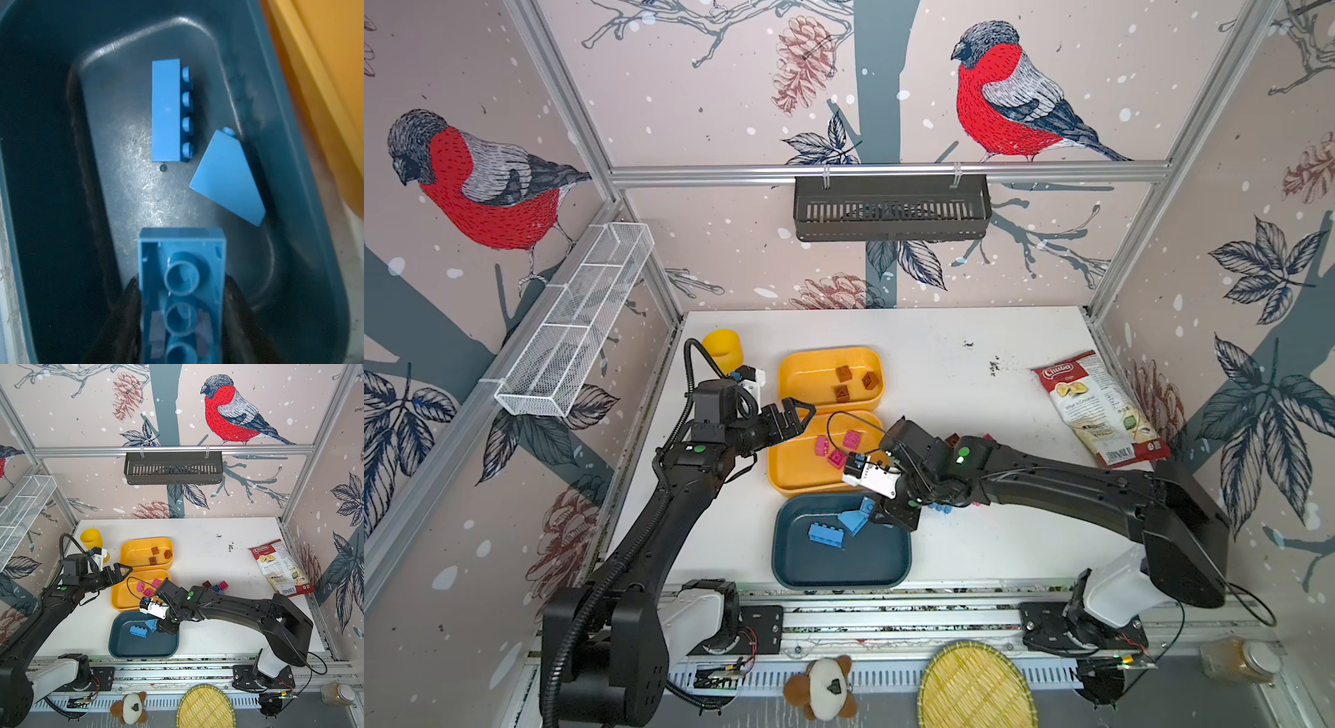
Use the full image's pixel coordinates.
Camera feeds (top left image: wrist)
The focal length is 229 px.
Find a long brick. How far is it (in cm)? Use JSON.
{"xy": [167, 108], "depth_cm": 15.0}
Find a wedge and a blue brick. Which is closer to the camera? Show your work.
Wedge: pixel (227, 182), depth ~ 14.0 cm
Blue brick: pixel (182, 249), depth ~ 8.4 cm
Comparison: 8.4 < 14.0
Answer: blue brick
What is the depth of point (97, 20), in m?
0.173
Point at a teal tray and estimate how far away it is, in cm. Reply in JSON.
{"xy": [26, 168], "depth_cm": 14.8}
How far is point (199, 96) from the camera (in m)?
0.179
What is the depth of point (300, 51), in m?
0.106
